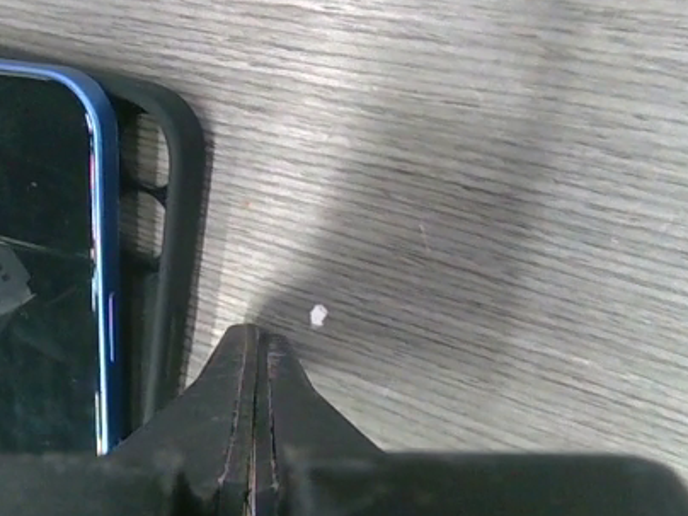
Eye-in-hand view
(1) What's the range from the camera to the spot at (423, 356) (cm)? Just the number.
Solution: 13.8
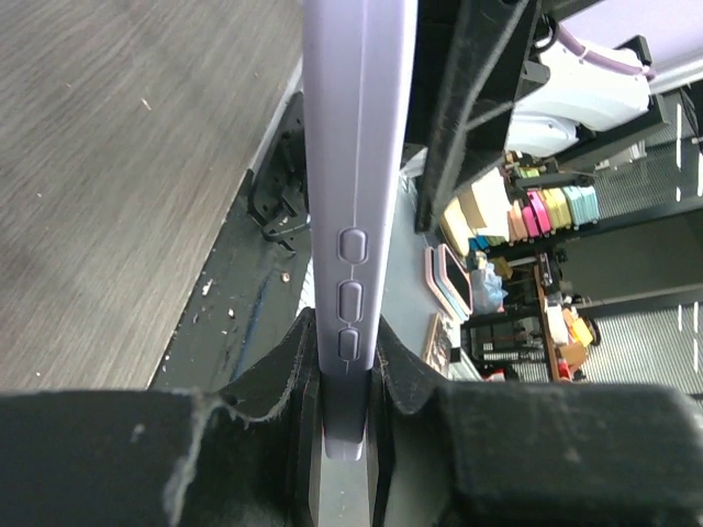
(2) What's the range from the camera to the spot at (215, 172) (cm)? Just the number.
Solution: 35.2
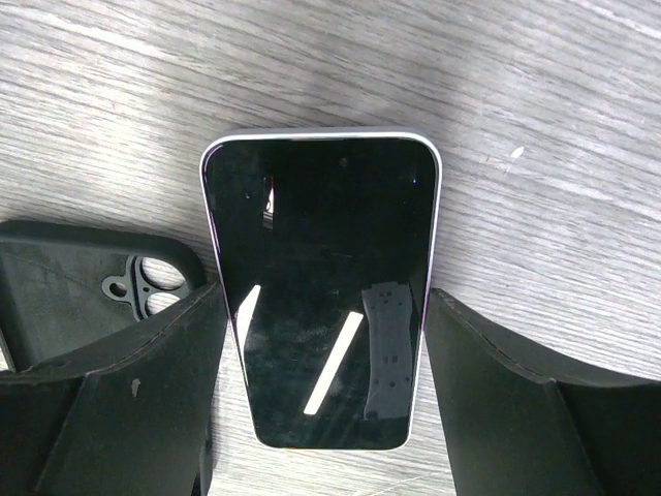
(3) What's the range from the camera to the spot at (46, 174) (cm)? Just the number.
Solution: 12.8
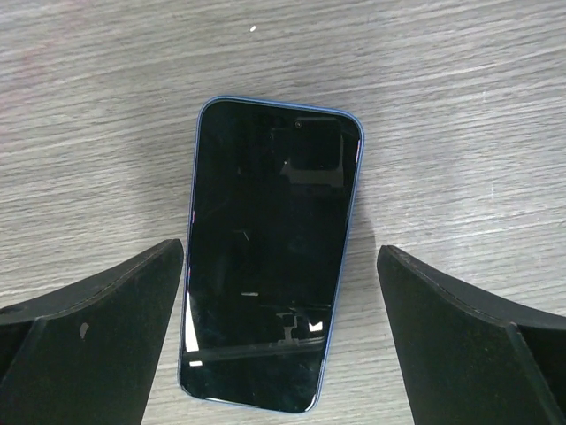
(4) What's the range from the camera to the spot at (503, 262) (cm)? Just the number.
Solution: 16.1
